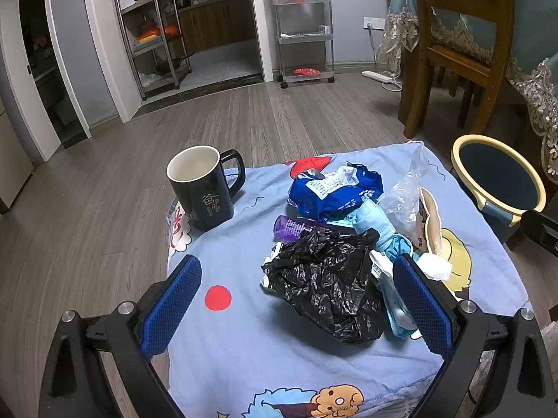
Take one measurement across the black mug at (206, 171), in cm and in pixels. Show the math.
True size: about 12.7 cm
Edges: (193, 146), (230, 219)
Apparent size = sqrt((230 - 193)^2 + (219 - 146)^2) = 82 px
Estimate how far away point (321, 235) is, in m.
0.24
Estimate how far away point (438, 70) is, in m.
1.42
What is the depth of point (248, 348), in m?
0.23
